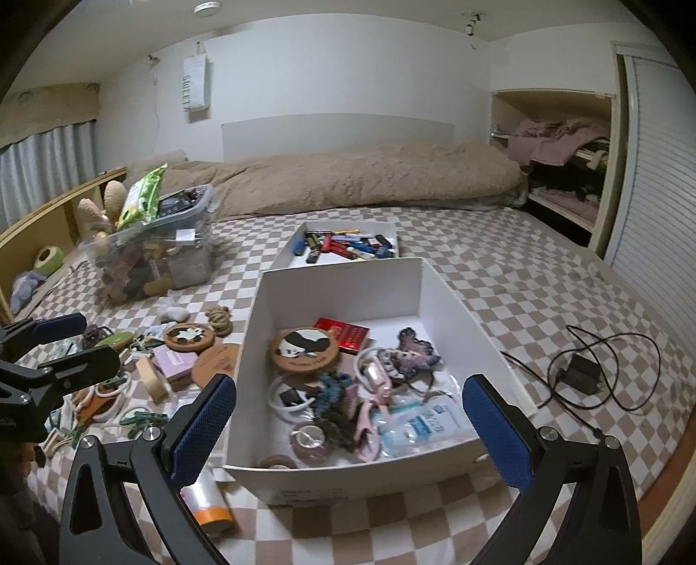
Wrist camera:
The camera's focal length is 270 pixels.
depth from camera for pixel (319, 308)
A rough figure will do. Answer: 45cm.
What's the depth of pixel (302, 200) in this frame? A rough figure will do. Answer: 94cm.
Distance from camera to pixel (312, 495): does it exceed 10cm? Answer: Yep.
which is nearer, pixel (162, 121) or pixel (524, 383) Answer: Pixel (524, 383).
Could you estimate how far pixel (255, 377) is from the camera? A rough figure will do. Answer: 29cm.
